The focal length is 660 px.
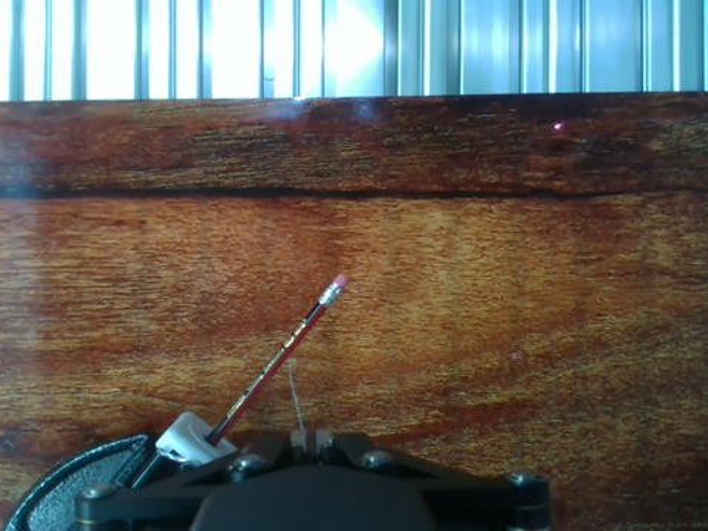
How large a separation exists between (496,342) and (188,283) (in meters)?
0.199

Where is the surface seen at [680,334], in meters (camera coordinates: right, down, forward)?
(0.205, 0.043, 0.430)

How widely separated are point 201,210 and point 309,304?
91 mm

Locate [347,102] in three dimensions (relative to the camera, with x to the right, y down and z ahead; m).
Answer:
(-0.004, -0.103, 0.422)

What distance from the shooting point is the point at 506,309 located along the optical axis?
426 mm

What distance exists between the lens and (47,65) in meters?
0.415

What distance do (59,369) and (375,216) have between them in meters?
0.221

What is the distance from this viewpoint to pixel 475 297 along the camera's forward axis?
425 mm

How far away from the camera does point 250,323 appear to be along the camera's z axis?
42.0cm

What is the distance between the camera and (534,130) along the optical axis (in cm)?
42.7

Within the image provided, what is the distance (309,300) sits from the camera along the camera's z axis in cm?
42.2

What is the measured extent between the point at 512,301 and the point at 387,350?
8.5 cm

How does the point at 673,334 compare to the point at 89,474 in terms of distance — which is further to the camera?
the point at 673,334

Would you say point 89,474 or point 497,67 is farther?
point 497,67

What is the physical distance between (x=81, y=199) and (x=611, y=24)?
1.157 feet

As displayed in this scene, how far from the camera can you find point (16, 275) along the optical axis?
413mm

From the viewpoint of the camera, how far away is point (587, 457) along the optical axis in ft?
1.406

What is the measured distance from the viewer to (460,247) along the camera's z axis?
16.72 inches

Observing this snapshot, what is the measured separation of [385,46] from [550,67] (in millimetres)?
105

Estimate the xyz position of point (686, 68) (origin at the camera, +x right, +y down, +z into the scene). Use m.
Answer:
(0.210, -0.124, 0.431)
